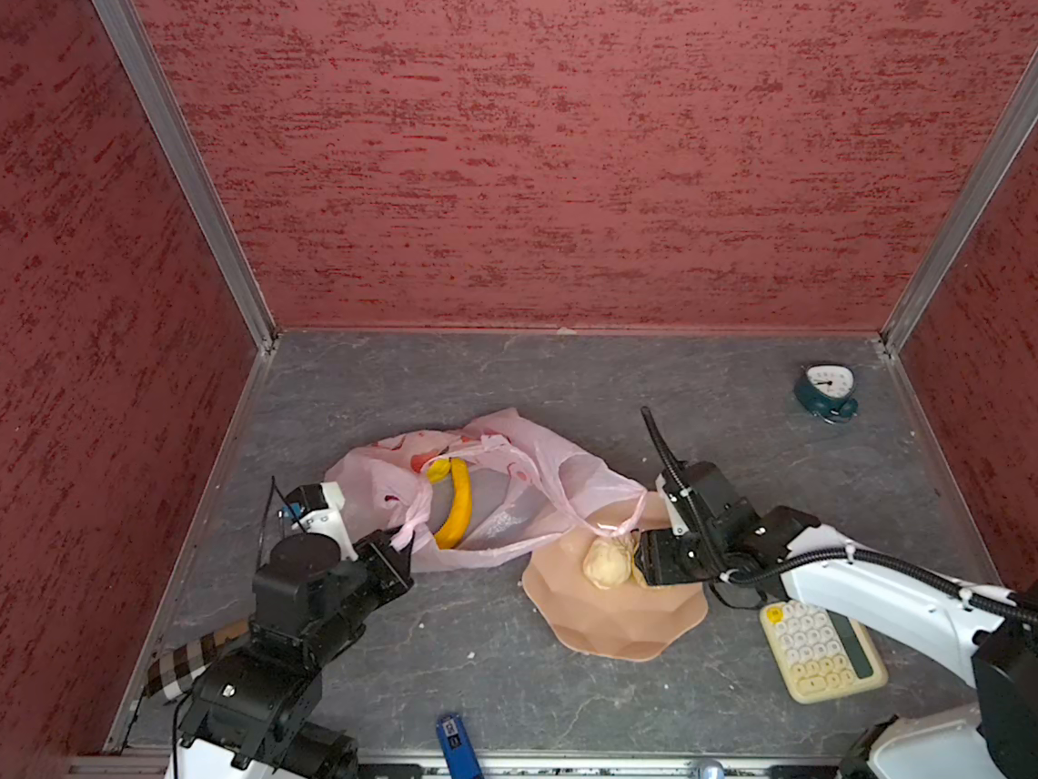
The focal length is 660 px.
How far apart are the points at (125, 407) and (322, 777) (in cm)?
54.8
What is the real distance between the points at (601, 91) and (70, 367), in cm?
75.3
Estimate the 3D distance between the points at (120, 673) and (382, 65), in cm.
87.8
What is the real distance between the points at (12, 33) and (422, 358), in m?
0.685
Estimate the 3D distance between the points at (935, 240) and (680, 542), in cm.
72.1
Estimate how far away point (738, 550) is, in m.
0.646
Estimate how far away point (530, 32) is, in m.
0.849
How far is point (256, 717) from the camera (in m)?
0.506
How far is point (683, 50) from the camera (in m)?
0.865
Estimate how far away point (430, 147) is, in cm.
97.4
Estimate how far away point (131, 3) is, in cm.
82.9
